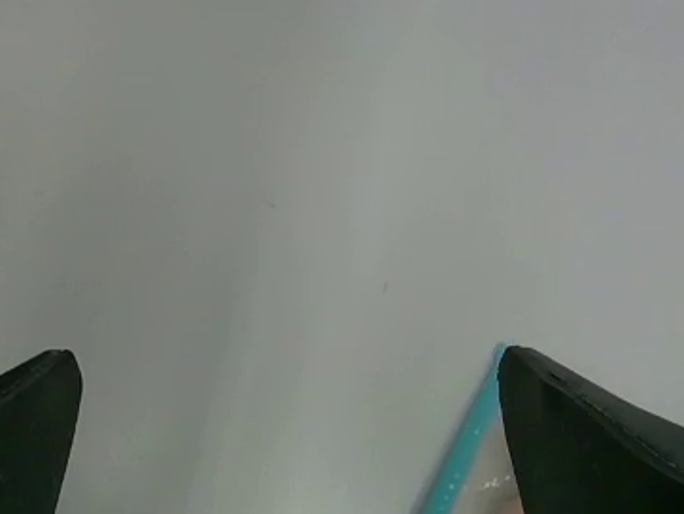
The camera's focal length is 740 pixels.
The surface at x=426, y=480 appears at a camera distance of 44.0 cm.
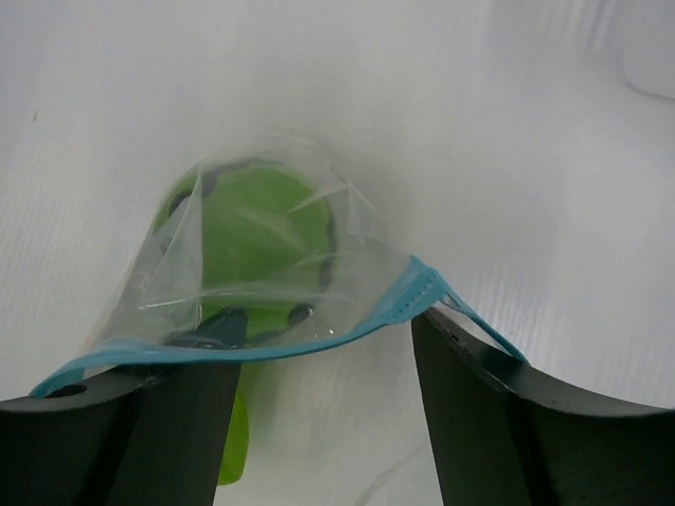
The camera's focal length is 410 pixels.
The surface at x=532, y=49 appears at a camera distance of 22.0 cm.
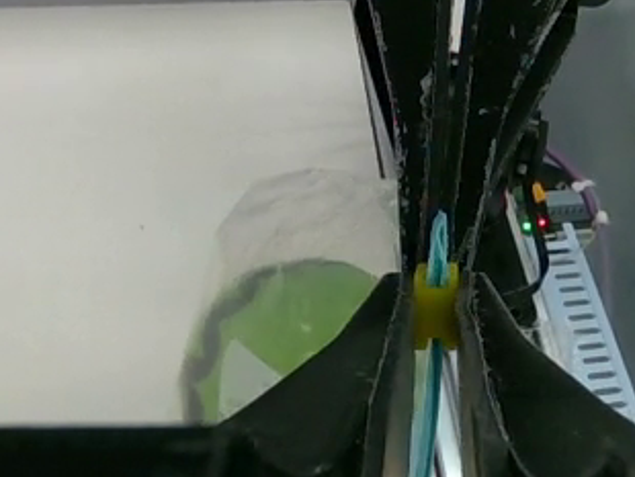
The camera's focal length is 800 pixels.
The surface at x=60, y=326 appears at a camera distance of 51.8 cm.
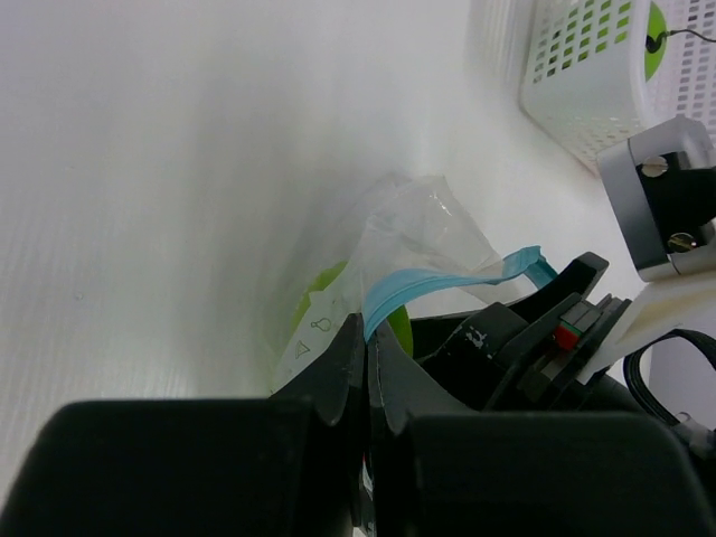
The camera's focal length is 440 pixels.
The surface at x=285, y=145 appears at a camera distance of 22.6 cm.
